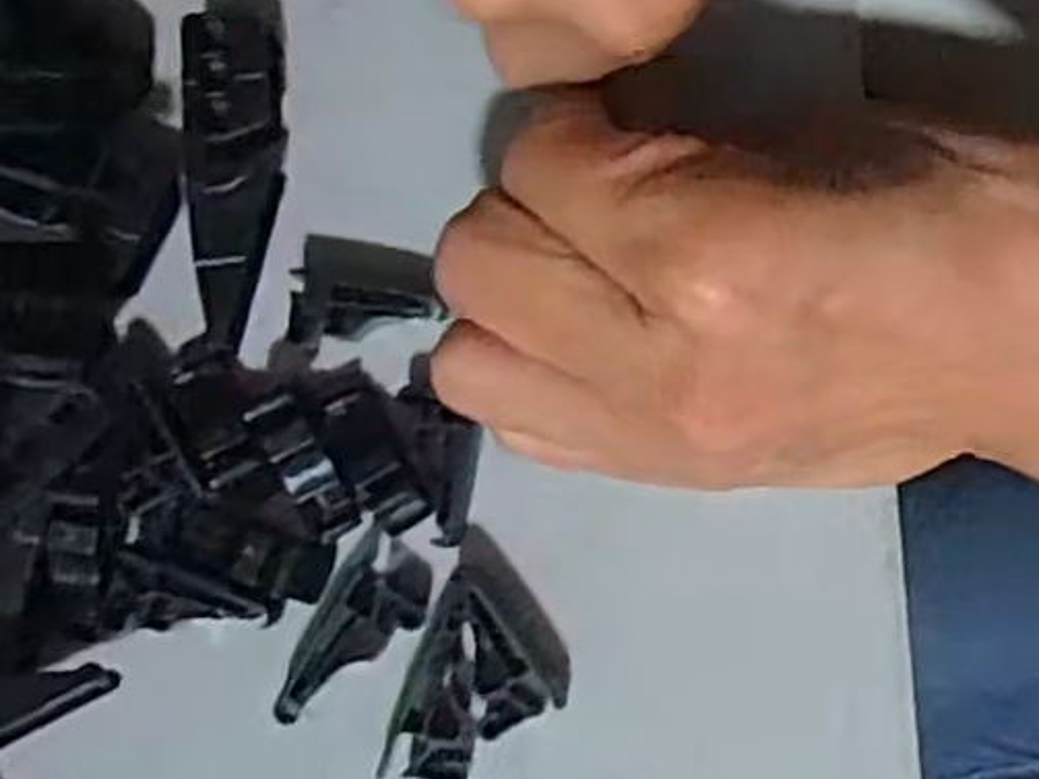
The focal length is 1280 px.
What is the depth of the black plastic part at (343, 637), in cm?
23.1
